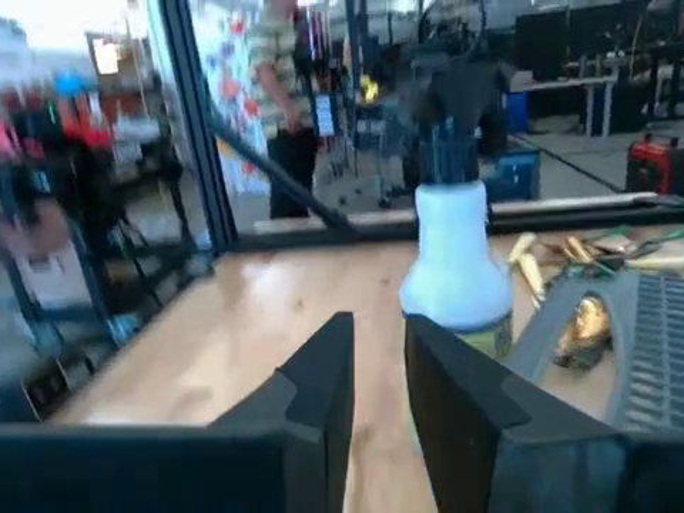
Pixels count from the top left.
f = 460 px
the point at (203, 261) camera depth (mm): 774
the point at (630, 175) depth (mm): 3021
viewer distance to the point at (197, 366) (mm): 467
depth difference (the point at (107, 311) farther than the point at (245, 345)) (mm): 1452
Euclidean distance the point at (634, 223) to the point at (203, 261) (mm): 679
